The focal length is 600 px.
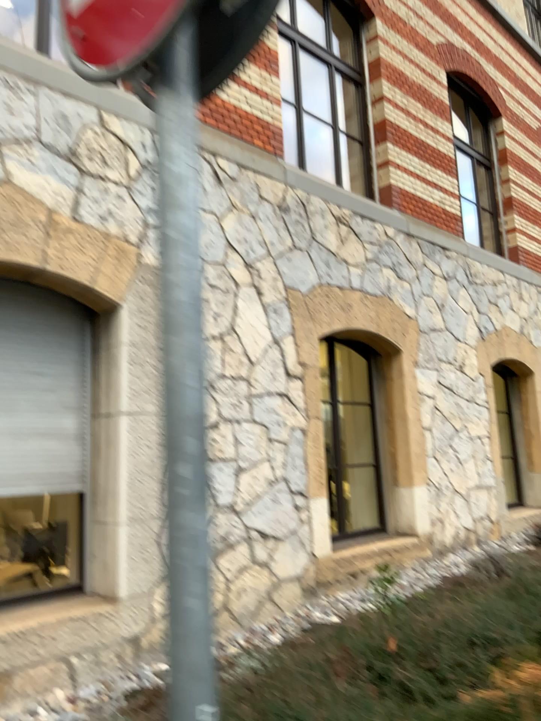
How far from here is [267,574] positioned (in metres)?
4.47

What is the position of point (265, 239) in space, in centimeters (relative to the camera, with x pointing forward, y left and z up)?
(499, 4, 94)

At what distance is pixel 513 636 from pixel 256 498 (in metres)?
2.08

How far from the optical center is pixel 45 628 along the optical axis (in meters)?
3.25

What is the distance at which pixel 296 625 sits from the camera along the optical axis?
4266 mm

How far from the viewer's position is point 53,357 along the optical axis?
3893 mm

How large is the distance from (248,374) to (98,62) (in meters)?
3.52

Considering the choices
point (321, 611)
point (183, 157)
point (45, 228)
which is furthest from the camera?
point (321, 611)

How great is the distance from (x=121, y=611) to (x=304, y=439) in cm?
200

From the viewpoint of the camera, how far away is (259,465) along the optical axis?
4.55 m

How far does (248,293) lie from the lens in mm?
4695

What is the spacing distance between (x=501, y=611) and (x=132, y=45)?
10.2 ft

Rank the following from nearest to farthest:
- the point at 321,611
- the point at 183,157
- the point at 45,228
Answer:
the point at 183,157, the point at 45,228, the point at 321,611

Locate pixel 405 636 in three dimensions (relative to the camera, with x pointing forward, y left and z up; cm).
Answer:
(304, -69, -143)

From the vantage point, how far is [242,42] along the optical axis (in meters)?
1.20

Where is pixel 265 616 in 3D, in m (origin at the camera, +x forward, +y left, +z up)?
(4.34, 0.03, -1.90)

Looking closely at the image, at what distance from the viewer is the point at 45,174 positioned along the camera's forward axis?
12.0 ft

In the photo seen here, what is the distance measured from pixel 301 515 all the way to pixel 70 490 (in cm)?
184

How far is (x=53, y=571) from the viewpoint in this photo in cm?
376

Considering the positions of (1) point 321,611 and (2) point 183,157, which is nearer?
(2) point 183,157

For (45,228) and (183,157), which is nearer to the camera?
(183,157)

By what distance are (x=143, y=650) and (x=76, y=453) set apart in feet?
4.16
